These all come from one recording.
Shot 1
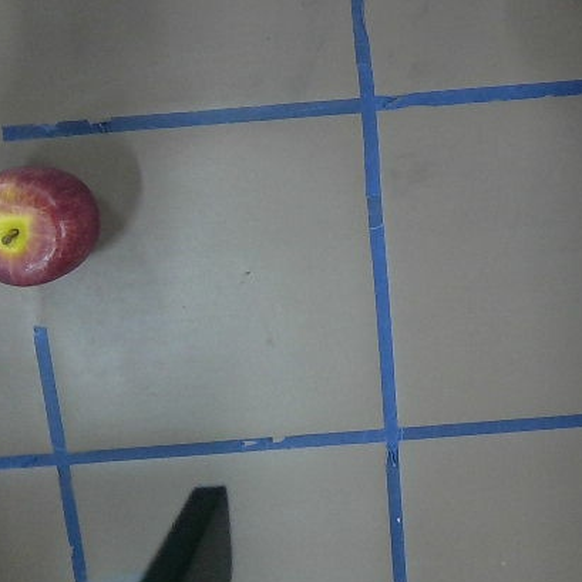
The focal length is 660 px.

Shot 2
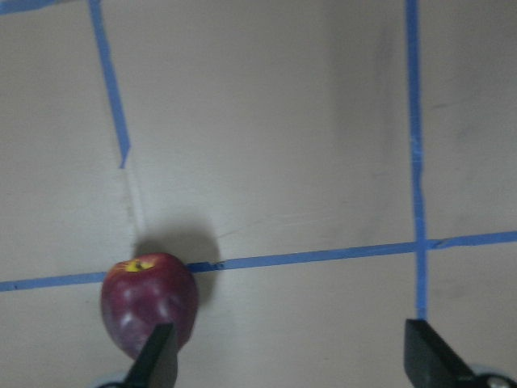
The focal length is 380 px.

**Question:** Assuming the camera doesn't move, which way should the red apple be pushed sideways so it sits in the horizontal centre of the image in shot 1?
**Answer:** right

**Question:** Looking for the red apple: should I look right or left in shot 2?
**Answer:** left

